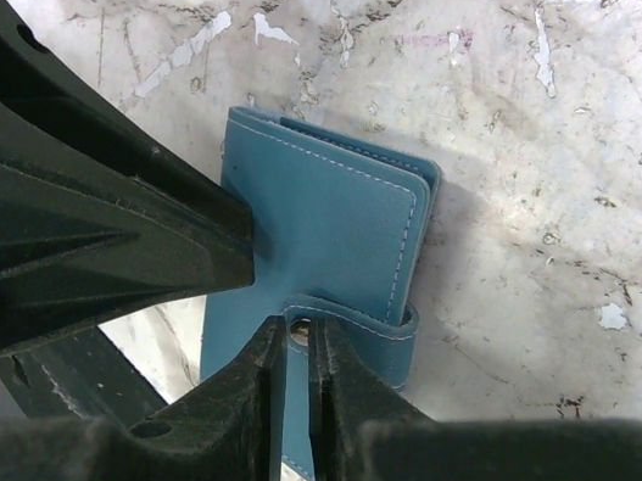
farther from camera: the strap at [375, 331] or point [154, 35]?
point [154, 35]

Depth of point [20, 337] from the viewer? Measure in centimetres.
13.8 cm

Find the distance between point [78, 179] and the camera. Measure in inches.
4.8 in

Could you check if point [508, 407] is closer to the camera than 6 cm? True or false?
false

